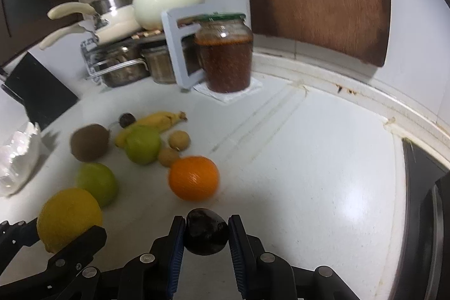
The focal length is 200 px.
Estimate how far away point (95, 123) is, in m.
0.35
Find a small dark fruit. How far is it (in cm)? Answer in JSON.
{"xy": [206, 231], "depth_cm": 10.7}
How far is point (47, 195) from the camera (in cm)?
23.1
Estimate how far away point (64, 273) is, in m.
0.07
